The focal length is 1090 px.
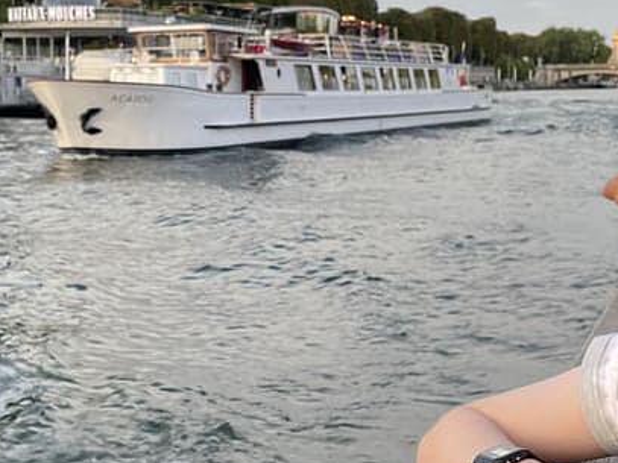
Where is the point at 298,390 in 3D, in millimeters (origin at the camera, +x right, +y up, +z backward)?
(-72, -989, -6839)

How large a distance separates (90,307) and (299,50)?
2744 cm

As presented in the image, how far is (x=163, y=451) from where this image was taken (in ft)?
18.7

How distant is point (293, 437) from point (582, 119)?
49.5m

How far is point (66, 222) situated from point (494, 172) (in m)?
11.5

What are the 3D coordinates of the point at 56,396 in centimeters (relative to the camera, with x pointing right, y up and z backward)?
(-157, -102, -672)

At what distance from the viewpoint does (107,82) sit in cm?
2651

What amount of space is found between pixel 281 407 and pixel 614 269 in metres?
5.58

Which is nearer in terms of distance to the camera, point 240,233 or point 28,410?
point 28,410

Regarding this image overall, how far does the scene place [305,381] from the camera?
705cm

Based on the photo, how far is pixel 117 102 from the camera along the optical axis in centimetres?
2694

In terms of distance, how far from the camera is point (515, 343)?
26.0 feet

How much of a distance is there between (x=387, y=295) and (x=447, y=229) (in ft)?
15.9

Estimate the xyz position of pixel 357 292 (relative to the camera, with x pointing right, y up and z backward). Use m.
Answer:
(0.44, -0.56, -10.19)

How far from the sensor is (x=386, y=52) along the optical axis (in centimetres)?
4390

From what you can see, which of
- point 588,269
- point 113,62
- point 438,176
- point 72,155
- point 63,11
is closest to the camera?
point 588,269

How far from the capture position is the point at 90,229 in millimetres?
14708

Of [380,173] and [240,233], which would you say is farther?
[380,173]

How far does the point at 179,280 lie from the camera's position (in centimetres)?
1096

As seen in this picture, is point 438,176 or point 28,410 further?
point 438,176

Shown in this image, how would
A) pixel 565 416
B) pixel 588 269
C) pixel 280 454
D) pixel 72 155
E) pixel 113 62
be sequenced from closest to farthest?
pixel 565 416, pixel 280 454, pixel 588 269, pixel 72 155, pixel 113 62

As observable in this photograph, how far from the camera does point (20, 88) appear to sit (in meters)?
50.2

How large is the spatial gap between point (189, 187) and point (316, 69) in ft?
54.1
